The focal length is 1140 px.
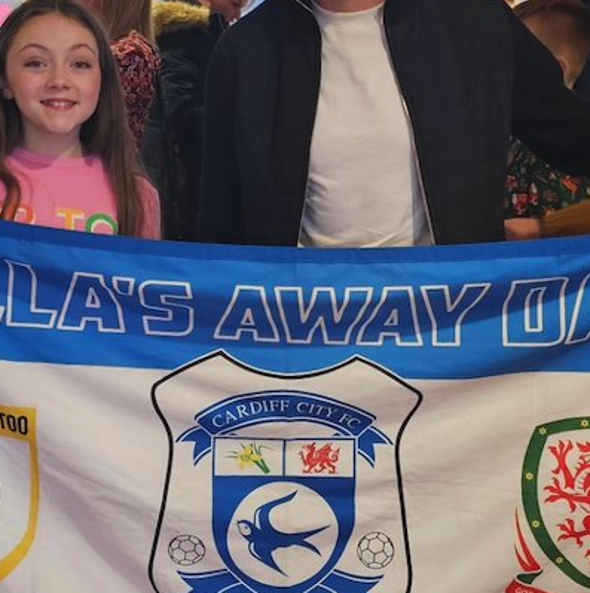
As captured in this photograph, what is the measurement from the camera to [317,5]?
71.4 inches

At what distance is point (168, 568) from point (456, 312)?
54 centimetres

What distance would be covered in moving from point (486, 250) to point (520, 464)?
1.03 feet

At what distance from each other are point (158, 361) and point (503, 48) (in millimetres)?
760

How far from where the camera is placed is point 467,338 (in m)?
1.59

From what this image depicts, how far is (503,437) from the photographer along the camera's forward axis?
1.63 metres

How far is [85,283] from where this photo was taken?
1547mm

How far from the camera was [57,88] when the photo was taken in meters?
1.79

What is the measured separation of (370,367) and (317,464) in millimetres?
159

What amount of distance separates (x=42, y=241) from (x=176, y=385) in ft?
0.88

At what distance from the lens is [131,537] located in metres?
1.61

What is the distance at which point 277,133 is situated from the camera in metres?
1.79

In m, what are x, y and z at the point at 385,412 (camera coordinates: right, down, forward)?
(0.13, 0.16, 1.61)

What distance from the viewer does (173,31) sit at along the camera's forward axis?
3783mm

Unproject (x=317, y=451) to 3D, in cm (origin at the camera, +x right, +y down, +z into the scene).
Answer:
(3, 22, 161)

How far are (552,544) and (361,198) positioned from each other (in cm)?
59

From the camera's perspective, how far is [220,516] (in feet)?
5.30

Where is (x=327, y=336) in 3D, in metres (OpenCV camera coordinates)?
(0.04, 0.05, 1.58)
